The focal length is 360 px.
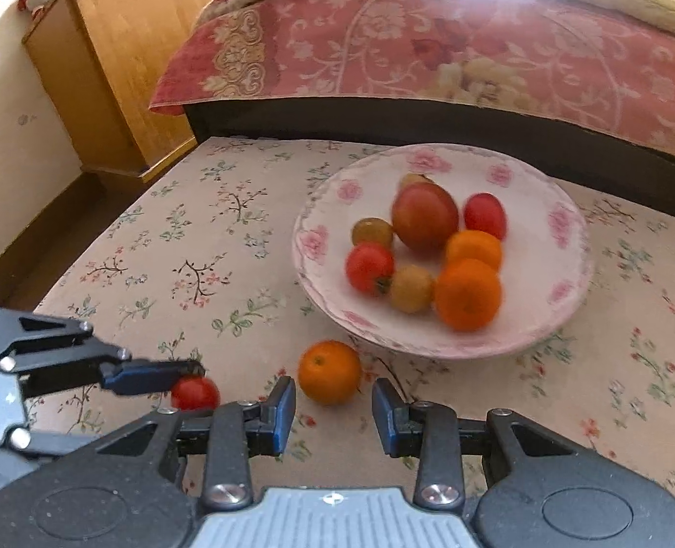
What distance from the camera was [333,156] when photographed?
1.092 feet

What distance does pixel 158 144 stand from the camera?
725 mm

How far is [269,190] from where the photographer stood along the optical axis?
1.028 ft

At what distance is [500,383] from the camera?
0.536ft

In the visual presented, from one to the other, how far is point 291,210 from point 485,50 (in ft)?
0.679

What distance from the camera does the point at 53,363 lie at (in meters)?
0.117

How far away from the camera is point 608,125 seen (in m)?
0.203

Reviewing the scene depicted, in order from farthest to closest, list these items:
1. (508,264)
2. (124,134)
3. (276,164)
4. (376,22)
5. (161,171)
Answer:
1. (161,171)
2. (124,134)
3. (276,164)
4. (376,22)
5. (508,264)

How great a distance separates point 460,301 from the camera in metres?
0.164

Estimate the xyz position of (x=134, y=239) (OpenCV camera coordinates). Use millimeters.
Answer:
(-191, -35, 304)

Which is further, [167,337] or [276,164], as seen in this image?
[276,164]

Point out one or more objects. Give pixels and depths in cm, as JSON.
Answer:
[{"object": "wooden cabinet", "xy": [125, 62], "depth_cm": 57.2}, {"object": "plate", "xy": [568, 237], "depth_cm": 18.6}, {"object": "loose orange", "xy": [329, 372], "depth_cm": 16.1}]

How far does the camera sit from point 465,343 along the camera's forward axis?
161mm

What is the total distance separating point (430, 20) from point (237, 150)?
245 millimetres

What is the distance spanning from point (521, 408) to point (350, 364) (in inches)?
3.46

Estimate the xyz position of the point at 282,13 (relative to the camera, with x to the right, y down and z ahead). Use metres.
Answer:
(-0.054, -0.266, 0.295)

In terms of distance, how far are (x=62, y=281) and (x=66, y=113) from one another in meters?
0.817

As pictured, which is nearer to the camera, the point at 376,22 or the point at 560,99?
the point at 560,99
